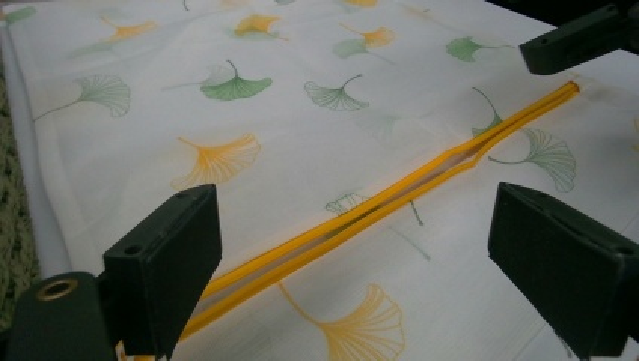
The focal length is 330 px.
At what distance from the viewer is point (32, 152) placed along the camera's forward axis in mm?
193

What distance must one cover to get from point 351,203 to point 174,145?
0.384 feet

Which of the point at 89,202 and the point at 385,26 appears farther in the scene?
the point at 385,26

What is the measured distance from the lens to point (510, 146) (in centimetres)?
22.1

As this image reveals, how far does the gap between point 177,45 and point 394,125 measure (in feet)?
0.686

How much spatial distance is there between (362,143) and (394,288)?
0.100 m

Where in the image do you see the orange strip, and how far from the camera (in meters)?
[392,203], 0.182 meters

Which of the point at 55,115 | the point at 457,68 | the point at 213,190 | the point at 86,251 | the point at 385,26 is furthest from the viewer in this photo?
the point at 385,26

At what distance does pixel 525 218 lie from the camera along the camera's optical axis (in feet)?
0.262

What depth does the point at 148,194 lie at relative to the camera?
17.7 cm

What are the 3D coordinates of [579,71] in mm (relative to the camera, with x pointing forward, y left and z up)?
(300, -240, 101)

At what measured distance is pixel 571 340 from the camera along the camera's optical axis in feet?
0.222

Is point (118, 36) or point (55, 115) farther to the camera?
point (118, 36)

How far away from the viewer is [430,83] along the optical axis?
0.273 meters

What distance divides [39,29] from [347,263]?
13.85 inches

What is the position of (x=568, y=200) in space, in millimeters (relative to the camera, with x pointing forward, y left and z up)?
(190, -146, -12)

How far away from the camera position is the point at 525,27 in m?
0.371

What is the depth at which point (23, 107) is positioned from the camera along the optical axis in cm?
22.1
